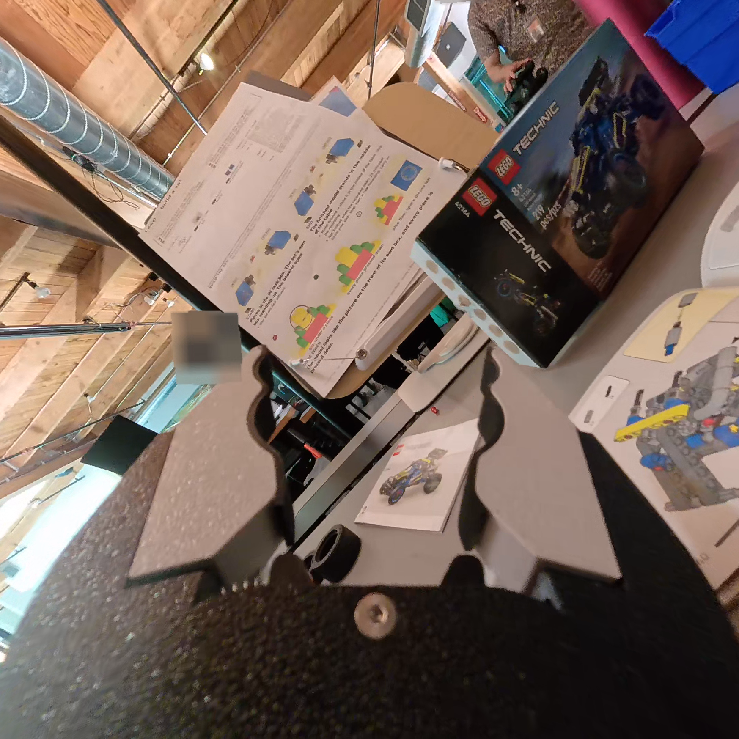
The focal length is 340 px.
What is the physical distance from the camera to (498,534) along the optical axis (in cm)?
6.5

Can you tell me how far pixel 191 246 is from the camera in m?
0.486

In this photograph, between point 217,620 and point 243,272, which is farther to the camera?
point 243,272

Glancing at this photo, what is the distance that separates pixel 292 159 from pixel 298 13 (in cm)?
475.6

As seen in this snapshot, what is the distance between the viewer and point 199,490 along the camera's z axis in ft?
0.241

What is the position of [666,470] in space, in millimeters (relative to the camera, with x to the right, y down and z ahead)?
(123, 42, 135)

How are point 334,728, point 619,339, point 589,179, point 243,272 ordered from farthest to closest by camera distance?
point 243,272
point 589,179
point 619,339
point 334,728

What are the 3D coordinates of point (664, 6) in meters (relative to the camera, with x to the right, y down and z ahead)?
(0.350, -0.427, 0.408)

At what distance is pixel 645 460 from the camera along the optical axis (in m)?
0.145

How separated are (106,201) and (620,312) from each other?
12.099ft

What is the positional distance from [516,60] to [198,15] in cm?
235.7

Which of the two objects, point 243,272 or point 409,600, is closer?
point 409,600

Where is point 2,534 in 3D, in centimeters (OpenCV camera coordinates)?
(-511.0, 232.0, 483.5)

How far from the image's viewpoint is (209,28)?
2775 millimetres

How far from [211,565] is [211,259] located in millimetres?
479

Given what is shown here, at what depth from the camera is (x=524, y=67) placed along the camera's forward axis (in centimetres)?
193.3

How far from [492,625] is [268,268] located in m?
0.438

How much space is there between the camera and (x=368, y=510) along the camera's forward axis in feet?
1.061

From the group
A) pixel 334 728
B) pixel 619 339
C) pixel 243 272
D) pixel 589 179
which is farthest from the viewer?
pixel 243 272

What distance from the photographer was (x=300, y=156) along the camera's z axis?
442mm

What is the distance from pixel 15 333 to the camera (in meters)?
3.160

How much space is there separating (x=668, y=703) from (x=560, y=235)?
277mm
